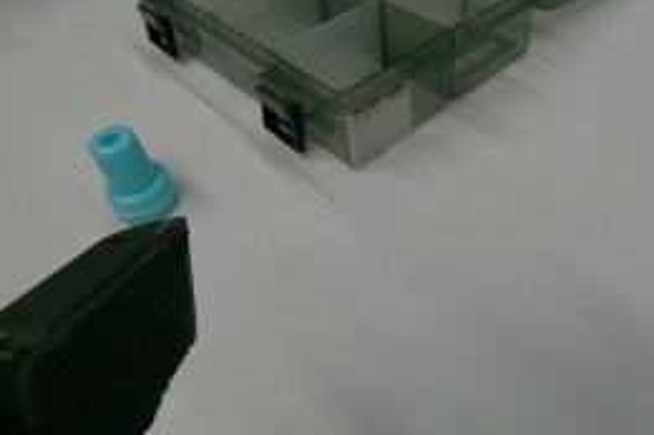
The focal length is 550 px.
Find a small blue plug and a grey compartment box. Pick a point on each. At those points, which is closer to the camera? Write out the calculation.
Small blue plug: at (139, 187), depth ≈ 21.7 cm
Grey compartment box: at (355, 3), depth ≈ 27.7 cm
Comparison: 21.7 < 27.7
Closer to the camera: small blue plug
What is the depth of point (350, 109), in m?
0.21
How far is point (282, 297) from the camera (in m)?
0.20
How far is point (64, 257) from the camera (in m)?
0.22
